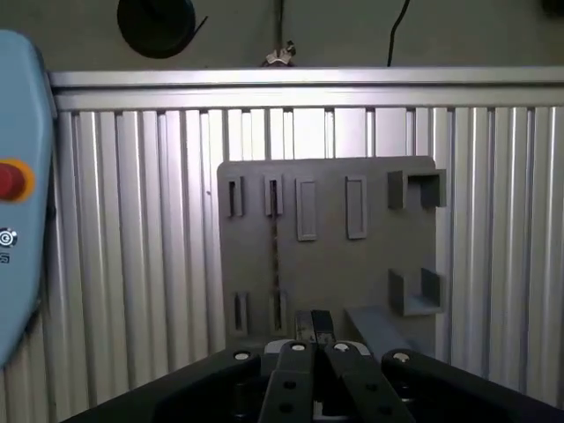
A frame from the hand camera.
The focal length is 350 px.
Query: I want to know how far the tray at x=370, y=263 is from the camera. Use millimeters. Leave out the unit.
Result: 333
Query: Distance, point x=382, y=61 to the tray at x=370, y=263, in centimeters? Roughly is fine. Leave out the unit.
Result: 99
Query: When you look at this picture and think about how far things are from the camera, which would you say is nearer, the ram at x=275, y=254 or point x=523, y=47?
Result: ram at x=275, y=254
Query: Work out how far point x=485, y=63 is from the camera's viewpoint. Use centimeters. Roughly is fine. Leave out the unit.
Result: 114
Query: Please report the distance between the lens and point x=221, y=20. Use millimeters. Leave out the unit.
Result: 1106
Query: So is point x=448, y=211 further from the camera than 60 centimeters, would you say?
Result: No.
